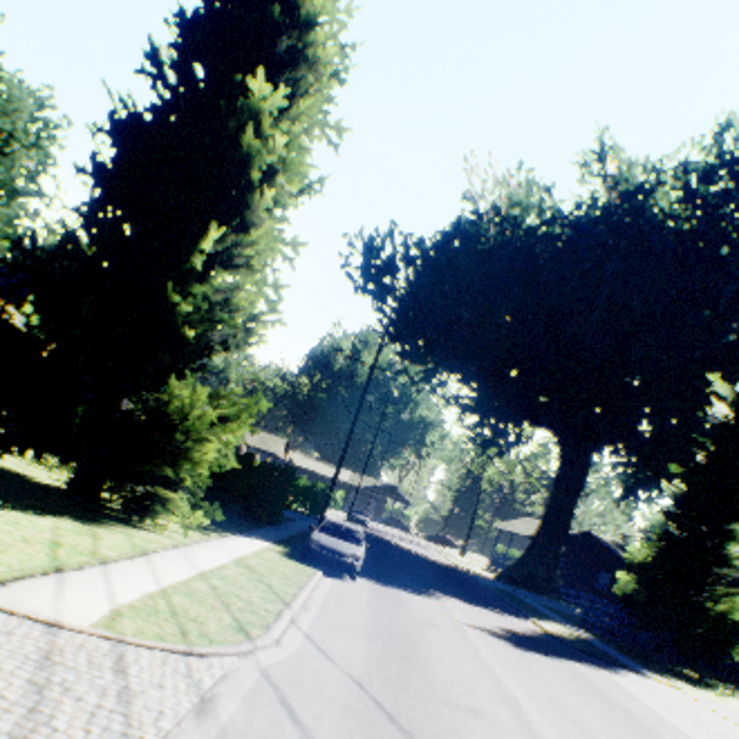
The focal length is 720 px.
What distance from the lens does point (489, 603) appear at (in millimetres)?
31187

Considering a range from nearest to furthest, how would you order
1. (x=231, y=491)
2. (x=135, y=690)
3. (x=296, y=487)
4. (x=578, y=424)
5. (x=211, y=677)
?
1. (x=135, y=690)
2. (x=211, y=677)
3. (x=231, y=491)
4. (x=578, y=424)
5. (x=296, y=487)

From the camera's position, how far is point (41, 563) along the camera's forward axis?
423 inches

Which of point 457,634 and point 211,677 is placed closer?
point 211,677

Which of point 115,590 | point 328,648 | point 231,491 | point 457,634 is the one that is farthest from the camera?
point 231,491

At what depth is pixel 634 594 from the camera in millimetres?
31249

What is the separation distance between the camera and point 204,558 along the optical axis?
629 inches

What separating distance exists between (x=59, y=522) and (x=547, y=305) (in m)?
42.7

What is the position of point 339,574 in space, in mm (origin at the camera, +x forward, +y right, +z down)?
(22868, -1003, 6837)

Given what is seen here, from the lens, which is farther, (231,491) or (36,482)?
(231,491)

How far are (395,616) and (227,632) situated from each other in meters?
8.53

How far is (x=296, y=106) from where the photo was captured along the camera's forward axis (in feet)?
72.2

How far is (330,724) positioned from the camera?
296 inches

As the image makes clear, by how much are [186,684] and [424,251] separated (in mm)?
53343

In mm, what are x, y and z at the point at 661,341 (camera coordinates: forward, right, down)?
(48284, 19064, -1435)

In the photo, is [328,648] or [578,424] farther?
[578,424]

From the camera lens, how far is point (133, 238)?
1880cm

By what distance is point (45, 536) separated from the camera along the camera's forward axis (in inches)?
510

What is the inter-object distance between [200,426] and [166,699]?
12162mm

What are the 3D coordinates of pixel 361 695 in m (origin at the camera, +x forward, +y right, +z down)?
(9.13, -0.10, 4.45)

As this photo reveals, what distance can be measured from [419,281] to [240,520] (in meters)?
30.7

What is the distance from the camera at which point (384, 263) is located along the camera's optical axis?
189ft

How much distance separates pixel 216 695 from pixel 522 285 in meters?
48.4
